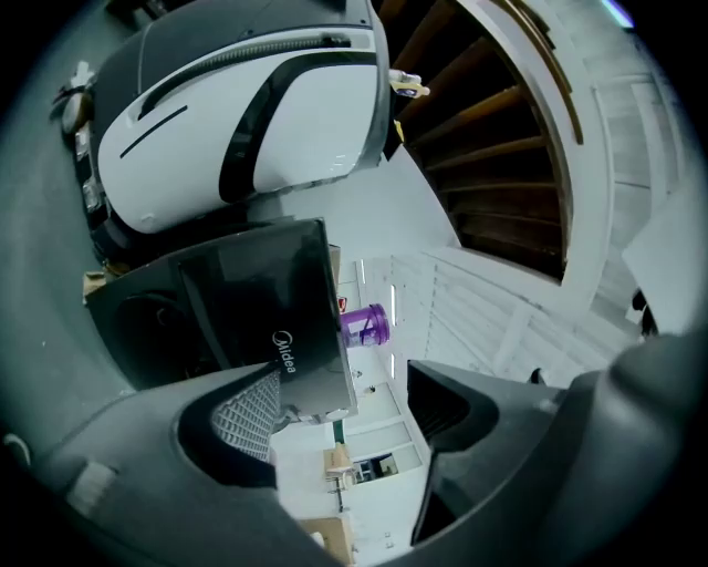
- Distance (the point at x=376, y=246, the point at x=310, y=205) (feet): 2.6
- depth of the point at x=310, y=205 (feet): 4.8
- the point at x=434, y=225 depth from viewpoint (feet): 5.8
- more remote of the point at x=391, y=300 and the point at x=329, y=204: point at x=391, y=300
- the point at x=489, y=339 to the point at x=434, y=225 straight line (feet): 5.3
- the point at x=489, y=339 depth value (feet): 5.7
